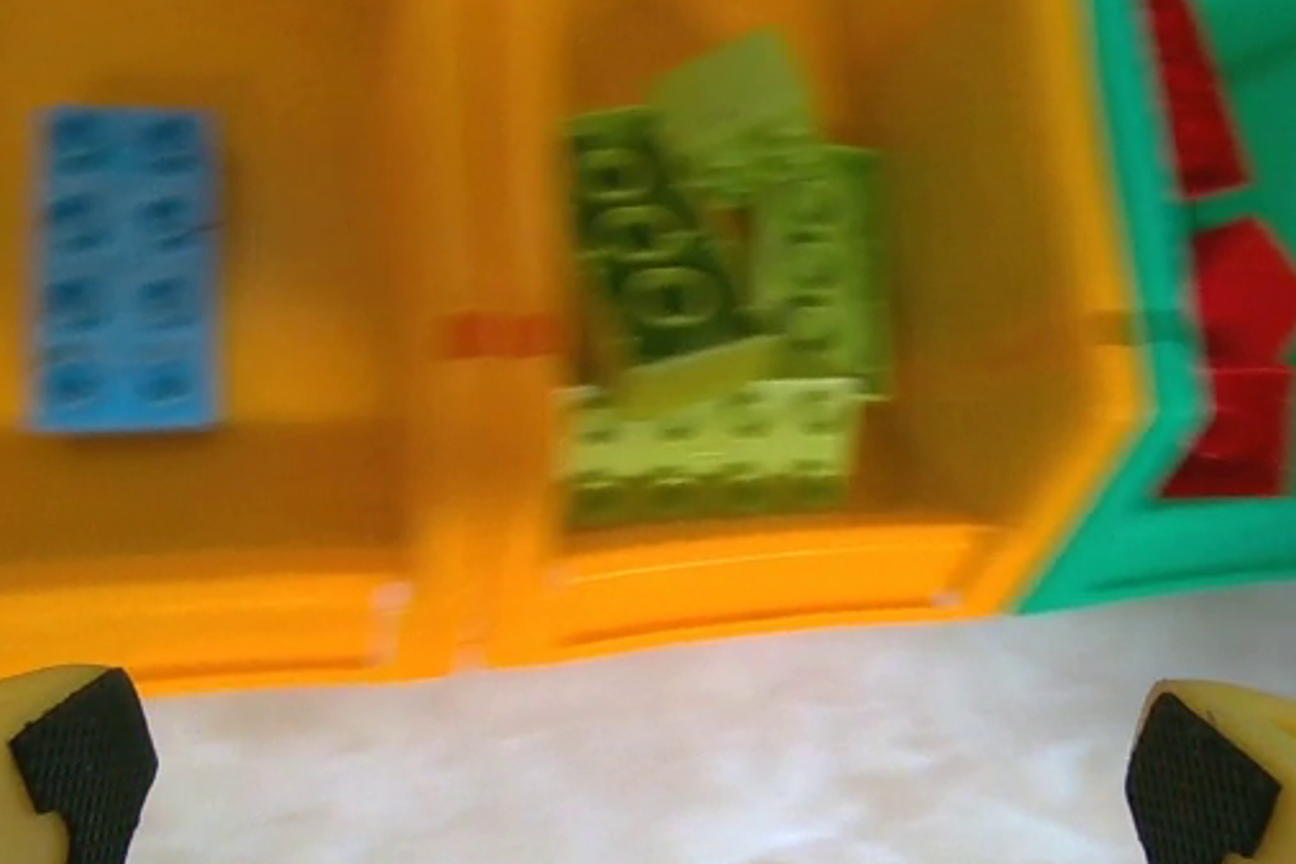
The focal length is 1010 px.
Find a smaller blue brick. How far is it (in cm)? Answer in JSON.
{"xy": [123, 348], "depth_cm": 19.1}
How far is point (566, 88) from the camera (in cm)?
24.6
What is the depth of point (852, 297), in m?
0.250
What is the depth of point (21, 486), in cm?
19.9
